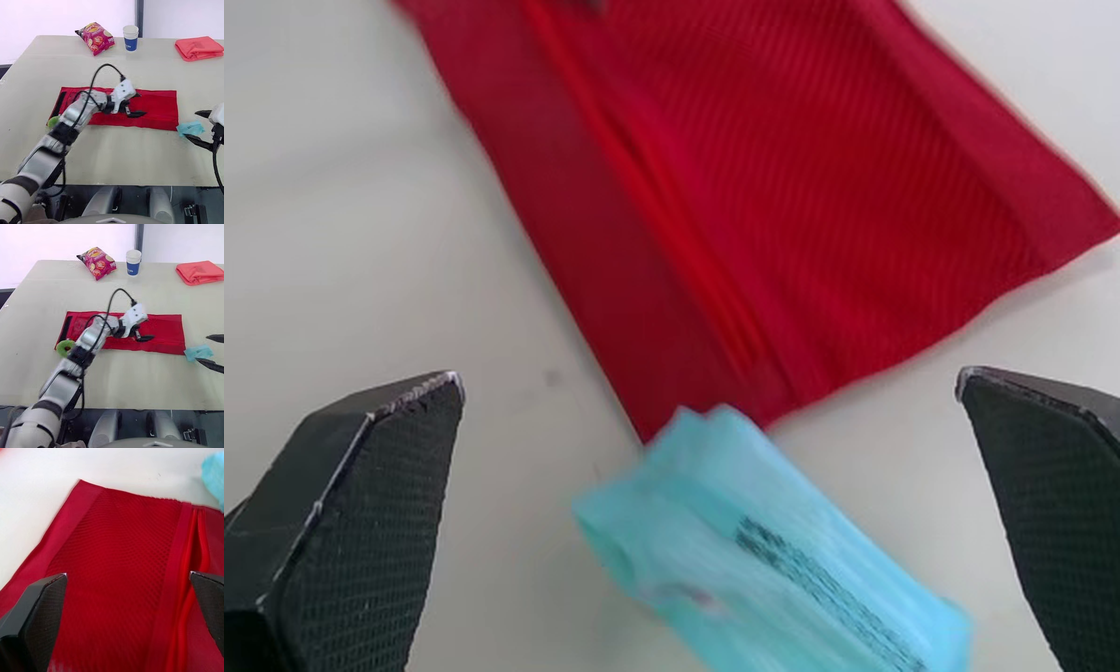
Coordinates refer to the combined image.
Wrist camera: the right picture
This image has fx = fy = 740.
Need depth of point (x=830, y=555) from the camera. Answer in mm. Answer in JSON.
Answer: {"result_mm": 146}
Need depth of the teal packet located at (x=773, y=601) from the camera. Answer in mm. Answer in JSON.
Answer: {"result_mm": 142}
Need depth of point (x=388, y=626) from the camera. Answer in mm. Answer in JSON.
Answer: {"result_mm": 71}
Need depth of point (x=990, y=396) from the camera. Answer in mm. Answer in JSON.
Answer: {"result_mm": 97}
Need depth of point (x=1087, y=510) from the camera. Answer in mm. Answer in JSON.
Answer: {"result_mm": 75}
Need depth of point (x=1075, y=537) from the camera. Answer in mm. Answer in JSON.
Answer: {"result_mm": 77}
